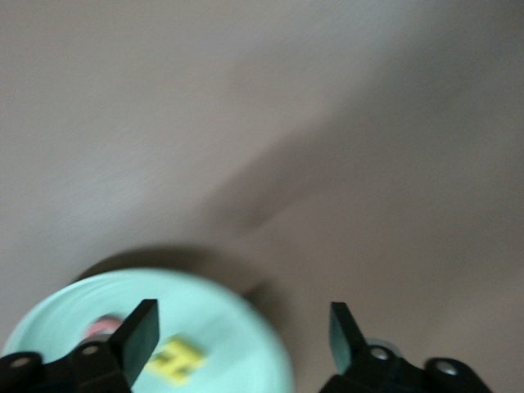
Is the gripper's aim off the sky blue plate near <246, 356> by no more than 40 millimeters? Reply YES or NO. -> NO
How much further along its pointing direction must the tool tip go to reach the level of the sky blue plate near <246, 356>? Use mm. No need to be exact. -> In the pointing direction, the distance still to close between the jaws and the sky blue plate near <246, 356> is 74 millimeters.
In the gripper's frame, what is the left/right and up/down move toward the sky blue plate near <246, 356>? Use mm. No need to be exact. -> The in-plane displacement from the gripper axis to the sky blue plate near <246, 356> amounts to 3 millimeters to the left and 65 millimeters down.
